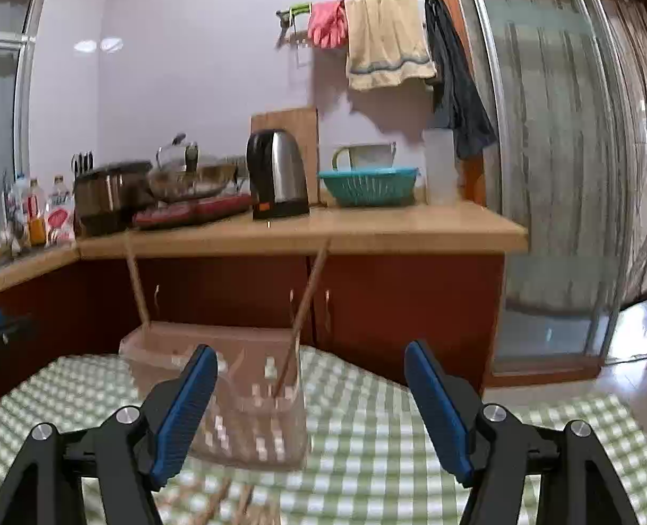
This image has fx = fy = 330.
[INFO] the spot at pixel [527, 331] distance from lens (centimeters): 132.6
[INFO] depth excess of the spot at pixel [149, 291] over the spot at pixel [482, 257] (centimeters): 20.3
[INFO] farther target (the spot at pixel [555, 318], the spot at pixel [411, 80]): spot at pixel [555, 318]
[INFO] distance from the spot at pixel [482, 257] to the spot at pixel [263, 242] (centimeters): 40.6
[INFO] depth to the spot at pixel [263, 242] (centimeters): 60.8
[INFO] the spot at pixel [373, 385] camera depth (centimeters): 53.1
